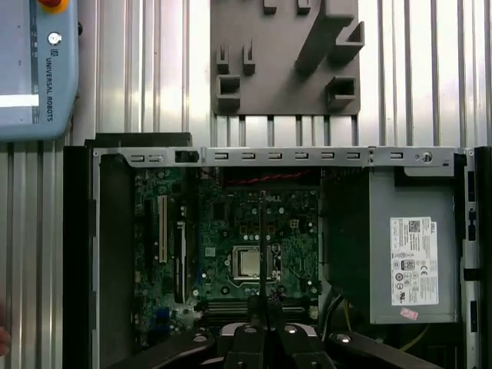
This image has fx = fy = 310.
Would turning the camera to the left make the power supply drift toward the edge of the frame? Yes
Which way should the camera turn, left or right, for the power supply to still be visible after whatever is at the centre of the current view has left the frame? Right
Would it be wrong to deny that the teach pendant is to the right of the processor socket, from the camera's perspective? No
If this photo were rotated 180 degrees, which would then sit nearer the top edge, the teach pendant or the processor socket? The processor socket
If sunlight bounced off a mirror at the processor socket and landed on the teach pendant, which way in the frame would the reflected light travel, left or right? Left
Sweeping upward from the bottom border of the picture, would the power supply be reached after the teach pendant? No
